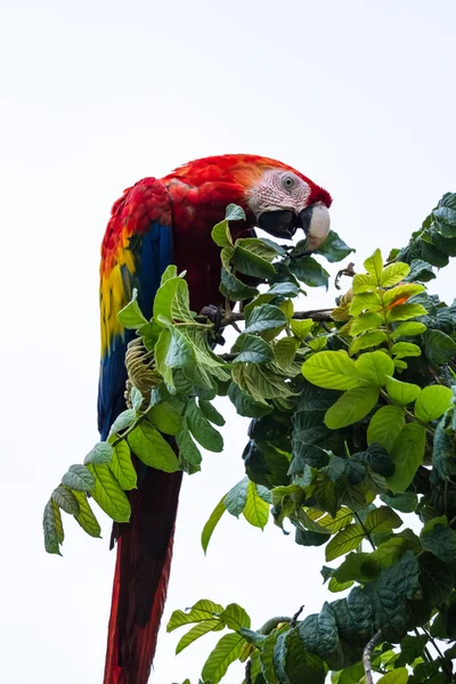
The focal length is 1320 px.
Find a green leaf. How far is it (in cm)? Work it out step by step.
Location: (407, 456)
Opposite edges: (396, 491), (416, 424)
Apparent size = √((416 − 396)² + (491 − 424)²) = 70 px
Physical size ≈ 8.1 cm
Distance from the camera = focal length × physical size ÷ apparent size = 1320 × 8.1 ÷ 70 = 152.7 cm
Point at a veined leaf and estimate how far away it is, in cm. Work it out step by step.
Location: (333, 371)
Opposite edges: (303, 364), (369, 383)
Apparent size = √((369 − 303)² + (383 − 364)²) = 69 px
Physical size ≈ 7.9 cm
Distance from the camera = focal length × physical size ÷ apparent size = 1320 × 7.9 ÷ 69 = 151.1 cm
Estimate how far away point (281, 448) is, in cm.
167.9
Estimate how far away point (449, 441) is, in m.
1.465
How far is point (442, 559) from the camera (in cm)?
150.7
